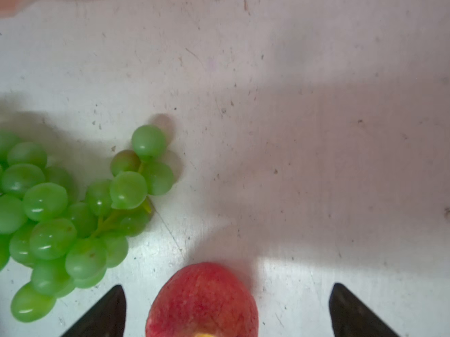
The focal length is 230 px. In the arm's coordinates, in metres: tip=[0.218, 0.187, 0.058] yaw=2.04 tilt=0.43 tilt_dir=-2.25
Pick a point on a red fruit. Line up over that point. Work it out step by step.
Red fruit: pixel (201, 322)
Where the gripper would land: (237, 246)
Offset right in the image: about -0.011 m
Offset up in the image: about -0.017 m
Image right, in the arm's axes = (cos(yaw), sin(yaw)) = (cos(2.04), sin(2.04)) = (-0.452, 0.892)
Image up, in the arm's axes = (-sin(yaw), cos(yaw)) = (-0.892, -0.452)
Move = offset right * image right + offset up * image up = -0.011 * (-0.452, 0.892) + (-0.017) * (-0.892, -0.452) = (0.020, -0.002) m
Target = tip + move = (0.218, 0.187) + (0.020, -0.002) = (0.238, 0.185) m
Length of the move = sqrt(0.020^2 + (-0.002)^2) = 0.02010 m
Already lined up (within 0.02 m)? 0.02010 >= 0.02, so no
